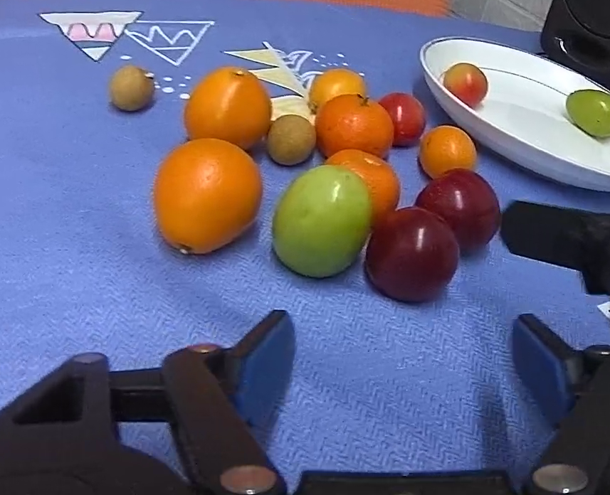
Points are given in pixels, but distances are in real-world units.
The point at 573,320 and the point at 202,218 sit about 166 millimetres from each other.
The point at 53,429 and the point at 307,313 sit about 132 millimetres from each other.
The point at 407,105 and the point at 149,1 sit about 273 millimetres from each other.
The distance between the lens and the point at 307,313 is 198 millimetres.
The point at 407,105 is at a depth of 295 millimetres.
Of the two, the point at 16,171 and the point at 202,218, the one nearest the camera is the point at 202,218.
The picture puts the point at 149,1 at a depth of 422 millimetres.
